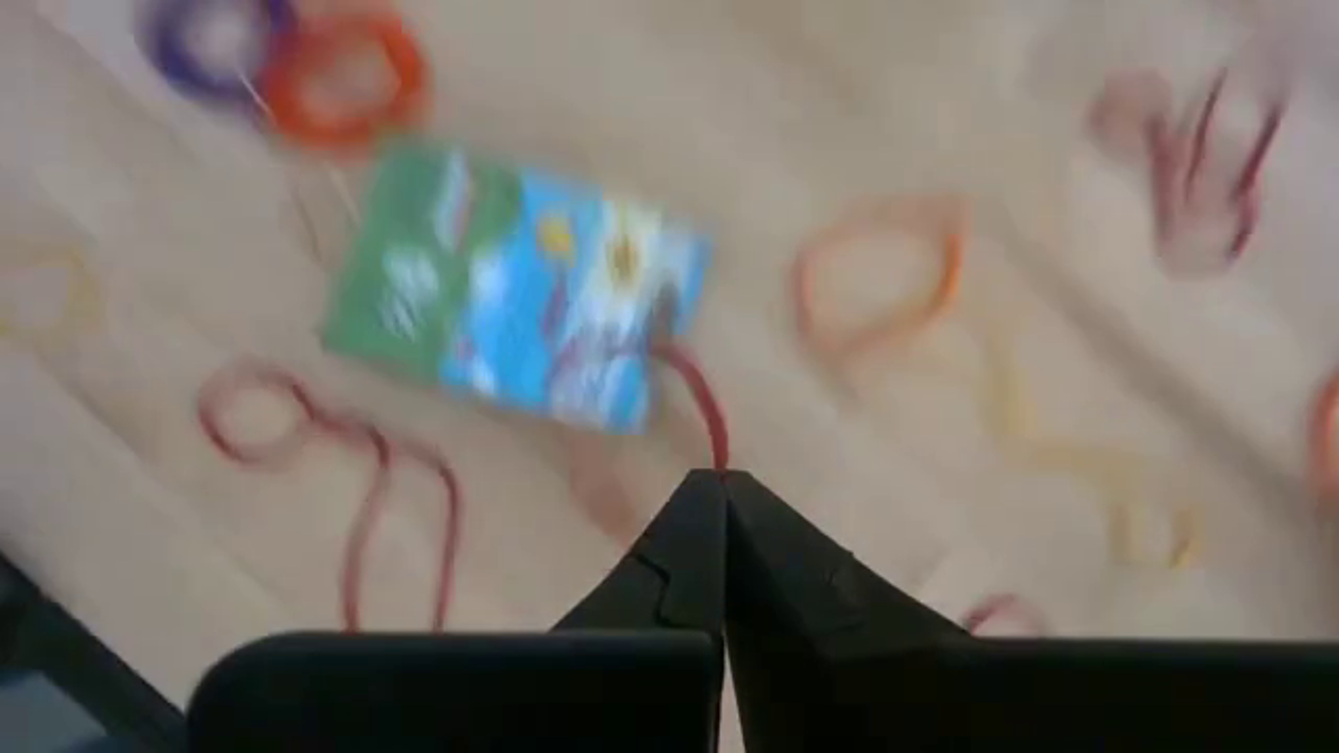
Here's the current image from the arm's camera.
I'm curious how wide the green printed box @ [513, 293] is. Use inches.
4.1 inches

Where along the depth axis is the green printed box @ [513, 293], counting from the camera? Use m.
0.220 meters

